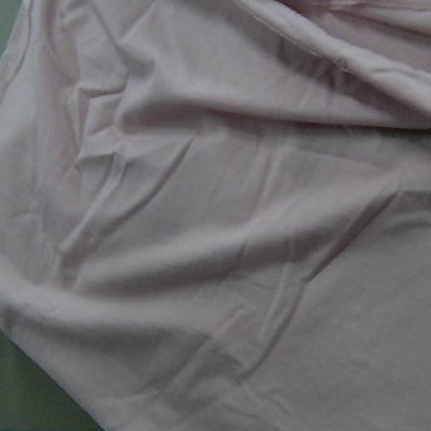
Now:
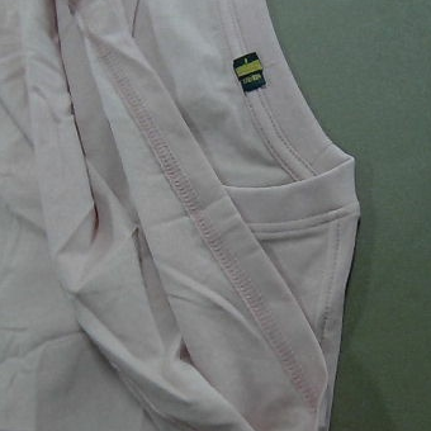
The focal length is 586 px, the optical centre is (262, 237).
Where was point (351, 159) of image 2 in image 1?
out of view
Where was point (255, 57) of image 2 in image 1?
out of view
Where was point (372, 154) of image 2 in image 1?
out of view
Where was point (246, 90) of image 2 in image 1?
out of view
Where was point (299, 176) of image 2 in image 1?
out of view
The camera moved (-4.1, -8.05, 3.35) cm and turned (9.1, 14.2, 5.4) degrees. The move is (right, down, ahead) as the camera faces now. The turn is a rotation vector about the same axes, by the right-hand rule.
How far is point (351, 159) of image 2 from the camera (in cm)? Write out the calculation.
In image 1: out of view, so can't triangulate
Estimated depth ≈ 25.1 cm
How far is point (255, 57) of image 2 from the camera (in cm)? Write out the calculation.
In image 1: out of view, so can't triangulate
Estimated depth ≈ 26.9 cm
